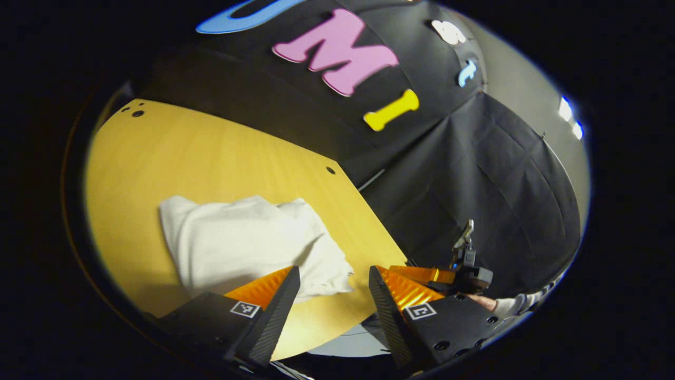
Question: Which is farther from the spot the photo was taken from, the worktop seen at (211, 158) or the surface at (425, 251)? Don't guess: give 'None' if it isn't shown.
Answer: The surface at (425, 251).

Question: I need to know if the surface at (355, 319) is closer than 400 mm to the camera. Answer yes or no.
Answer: Yes.

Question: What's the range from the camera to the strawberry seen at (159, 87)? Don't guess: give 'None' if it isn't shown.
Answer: None

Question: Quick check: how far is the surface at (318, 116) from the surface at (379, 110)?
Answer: Approximately 290 mm.

